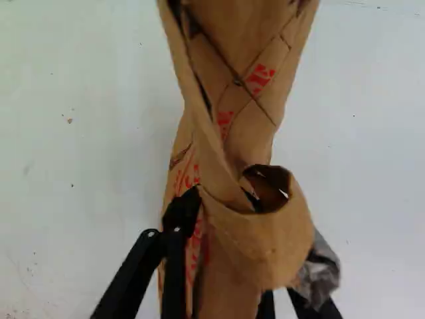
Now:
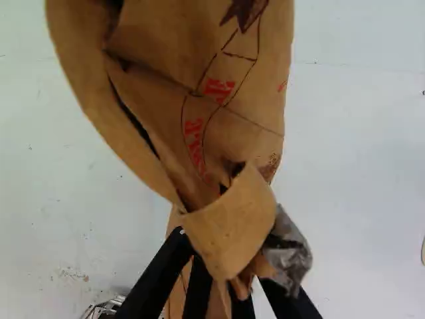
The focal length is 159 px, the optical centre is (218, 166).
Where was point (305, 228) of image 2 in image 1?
[352, 261]
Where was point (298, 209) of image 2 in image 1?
[344, 234]
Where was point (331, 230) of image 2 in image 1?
[386, 263]
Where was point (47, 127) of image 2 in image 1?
out of view
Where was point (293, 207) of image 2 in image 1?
[337, 231]
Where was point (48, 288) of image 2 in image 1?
out of view
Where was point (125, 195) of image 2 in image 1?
[80, 214]
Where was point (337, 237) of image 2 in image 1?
[393, 271]
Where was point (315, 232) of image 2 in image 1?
[364, 266]
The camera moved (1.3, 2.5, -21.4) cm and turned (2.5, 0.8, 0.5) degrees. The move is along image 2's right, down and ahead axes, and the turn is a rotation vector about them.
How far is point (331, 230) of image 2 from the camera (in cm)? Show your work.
In image 1: (386, 263)
Lens distortion: too large to triangulate
Depth by eye ≈ 63.4 cm
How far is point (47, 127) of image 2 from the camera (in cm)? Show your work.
In image 1: out of view, so can't triangulate
Depth by eye ≈ 53.2 cm
